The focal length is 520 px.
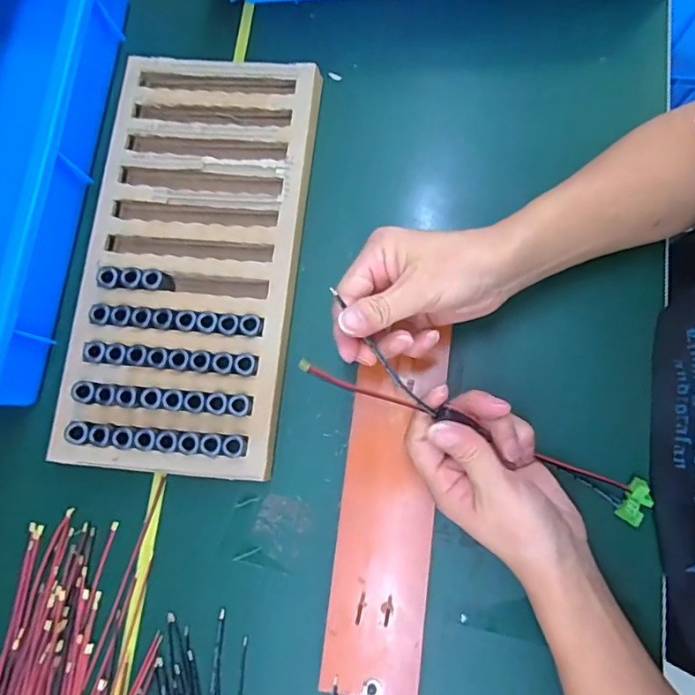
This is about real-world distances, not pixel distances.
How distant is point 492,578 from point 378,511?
3.86 inches

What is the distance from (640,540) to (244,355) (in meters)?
0.33

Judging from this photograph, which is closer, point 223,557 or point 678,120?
point 678,120

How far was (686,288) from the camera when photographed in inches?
15.09

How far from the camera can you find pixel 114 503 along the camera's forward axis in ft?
1.45

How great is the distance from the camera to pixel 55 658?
420 mm

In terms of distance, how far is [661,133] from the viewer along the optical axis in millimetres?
361

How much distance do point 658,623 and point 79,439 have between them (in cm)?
45.0

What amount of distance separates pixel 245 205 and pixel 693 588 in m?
0.44

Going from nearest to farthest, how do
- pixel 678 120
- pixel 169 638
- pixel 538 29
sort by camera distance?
pixel 678 120 < pixel 169 638 < pixel 538 29

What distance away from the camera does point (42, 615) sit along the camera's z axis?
42.9cm

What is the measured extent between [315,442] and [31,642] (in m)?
0.26

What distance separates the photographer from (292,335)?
0.44 metres

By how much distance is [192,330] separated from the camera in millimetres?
426

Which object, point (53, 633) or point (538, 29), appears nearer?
point (53, 633)

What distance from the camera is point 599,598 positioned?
0.34m

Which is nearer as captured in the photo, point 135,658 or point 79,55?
point 135,658

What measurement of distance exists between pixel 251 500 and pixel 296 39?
1.376ft

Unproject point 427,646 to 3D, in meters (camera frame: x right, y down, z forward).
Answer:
(0.060, 0.223, 0.393)

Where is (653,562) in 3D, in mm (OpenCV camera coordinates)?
(225, 158, 375)

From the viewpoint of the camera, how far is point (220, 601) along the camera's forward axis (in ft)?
1.38

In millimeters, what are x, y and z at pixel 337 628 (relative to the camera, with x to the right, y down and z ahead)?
(-6, 207, 392)

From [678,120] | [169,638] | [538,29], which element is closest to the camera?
[678,120]
